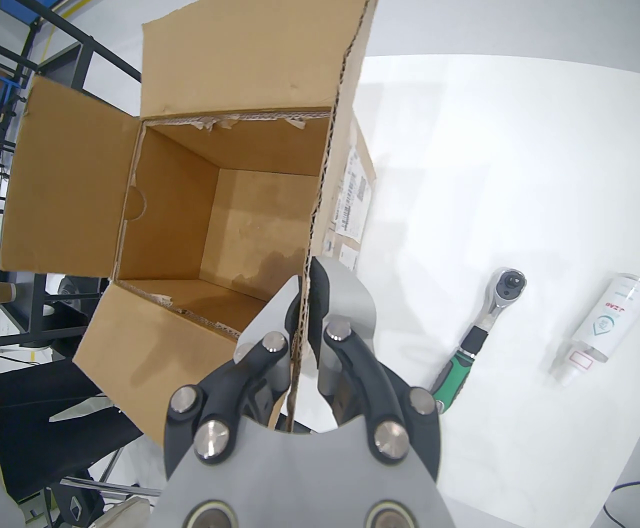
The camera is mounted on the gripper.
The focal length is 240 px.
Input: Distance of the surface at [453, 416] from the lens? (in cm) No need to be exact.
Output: 31
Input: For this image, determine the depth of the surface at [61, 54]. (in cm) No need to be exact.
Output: 59
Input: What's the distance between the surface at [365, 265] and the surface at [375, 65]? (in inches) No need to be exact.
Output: 12
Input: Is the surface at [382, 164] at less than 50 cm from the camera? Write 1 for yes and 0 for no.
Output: 1
